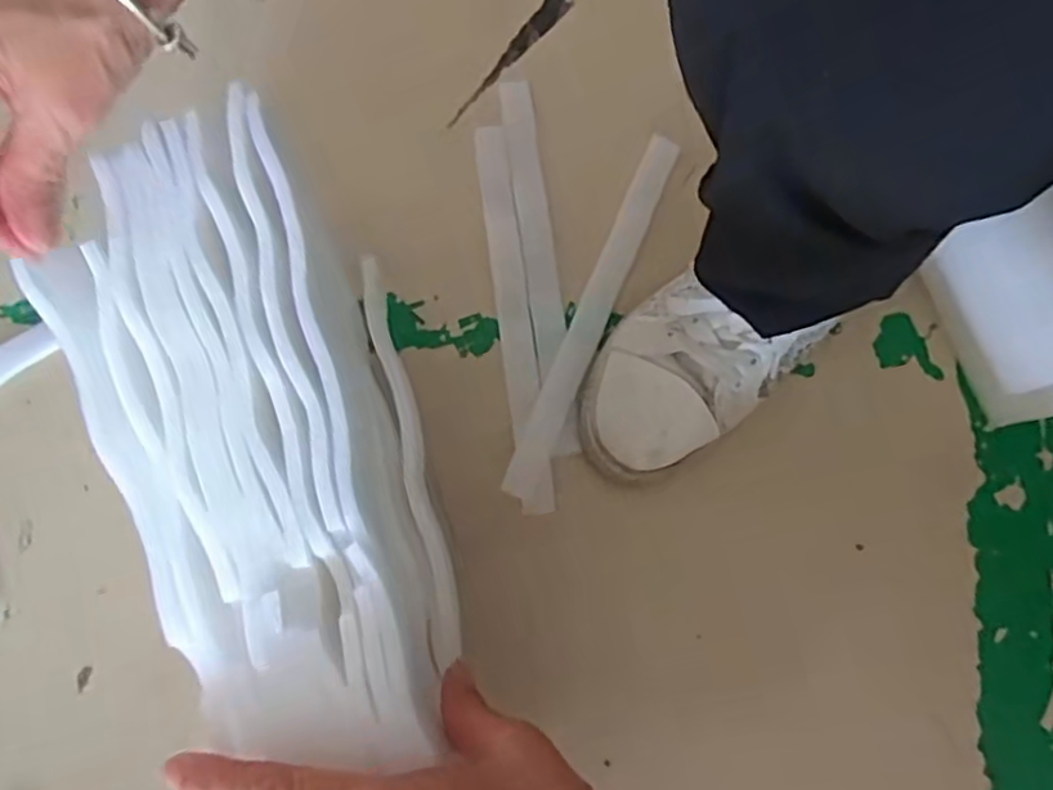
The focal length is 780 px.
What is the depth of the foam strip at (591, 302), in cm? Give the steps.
Edge pixels: (664, 139), (515, 498)
Real size ≈ 24.5 cm
Size in pixels = √((664 − 515)² + (498 − 139)²) = 389 px
Depth = focal length × real size / size in pixels = 780 × 24.5 / 389 = 49.1 cm
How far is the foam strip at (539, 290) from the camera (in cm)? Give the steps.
Edge pixels: (512, 78), (567, 454)
Real size ≈ 24.3 cm
Size in pixels = √((567 − 512)² + (454 − 78)²) = 380 px
Depth = focal length × real size / size in pixels = 780 × 24.3 / 380 = 49.9 cm
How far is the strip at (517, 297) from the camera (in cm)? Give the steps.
Edge pixels: (489, 125), (540, 514)
Real size ≈ 24.6 cm
Size in pixels = √((540 − 489)² + (514 − 125)²) = 392 px
Depth = focal length × real size / size in pixels = 780 × 24.6 / 392 = 48.9 cm
